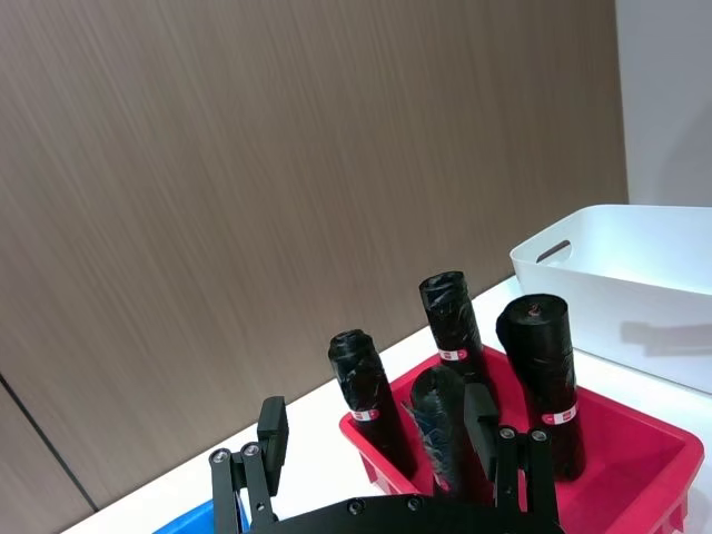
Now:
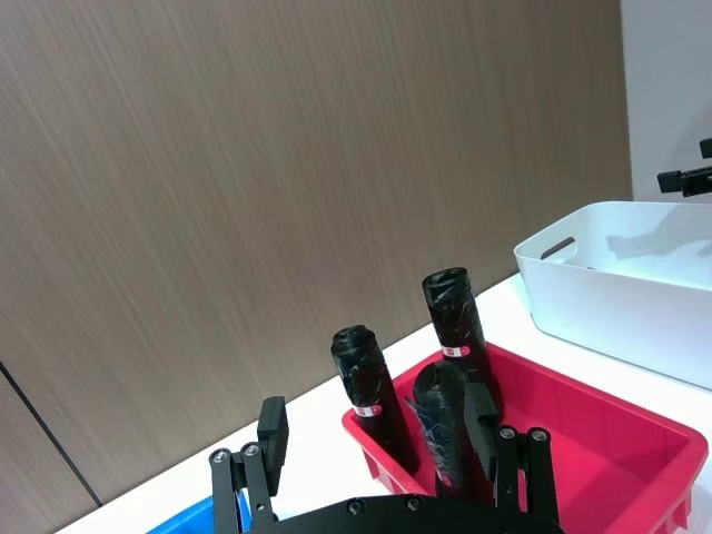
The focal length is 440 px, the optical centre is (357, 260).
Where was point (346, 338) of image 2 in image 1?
[343, 343]
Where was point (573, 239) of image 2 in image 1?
[568, 242]
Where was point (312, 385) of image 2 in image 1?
[309, 388]
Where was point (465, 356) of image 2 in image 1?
[462, 359]
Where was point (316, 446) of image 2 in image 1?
[314, 450]
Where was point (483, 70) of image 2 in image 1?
[480, 74]
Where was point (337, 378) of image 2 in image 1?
[335, 381]
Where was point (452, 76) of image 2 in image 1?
[449, 79]
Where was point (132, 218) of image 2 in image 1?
[129, 222]
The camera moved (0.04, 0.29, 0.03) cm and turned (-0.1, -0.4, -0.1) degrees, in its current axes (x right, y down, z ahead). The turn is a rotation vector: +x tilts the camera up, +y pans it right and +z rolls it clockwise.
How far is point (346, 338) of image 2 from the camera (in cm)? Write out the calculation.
Same point in image 1: (343, 343)
Lens distortion: small
Corrected for the turn = (343, 343) rotated by (0.1, 0.4, 0.1) degrees = (346, 342)
Disparity in y = 342 - 338 = 4 px, too small to triangulate
Depth by eye ~ 38.4 cm
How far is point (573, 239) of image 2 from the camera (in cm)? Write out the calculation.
Same point in image 1: (568, 242)
Lens distortion: small
Corrected for the turn = (568, 242) rotated by (0.1, 0.4, 0.1) degrees = (572, 242)
Disparity in y = 242 - 239 = 3 px, too small to triangulate
Depth by eye ~ 64.0 cm
